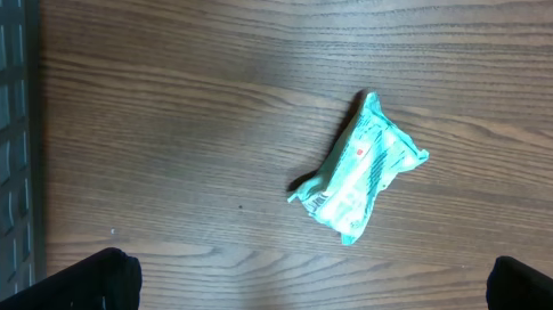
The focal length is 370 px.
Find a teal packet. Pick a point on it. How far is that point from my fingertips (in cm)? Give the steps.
Where the fingertips would meet: pixel (308, 271), depth ≈ 9.5 cm
Teal packet: pixel (375, 152), depth ≈ 31.2 cm
Forward = object depth - fingertip depth = 31.2 - 9.5 = 21.7 cm
Right of the fingertips ≈ 5.4 cm
Down from the fingertips ≈ -2.4 cm
Straight-line distance = sqrt(forward^2 + right^2 + down^2) = sqrt(21.7^2 + 5.4^2 + (-2.4)^2) = 22.5 cm
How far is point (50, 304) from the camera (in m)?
0.067
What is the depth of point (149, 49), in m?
0.297
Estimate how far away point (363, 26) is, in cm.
31.4
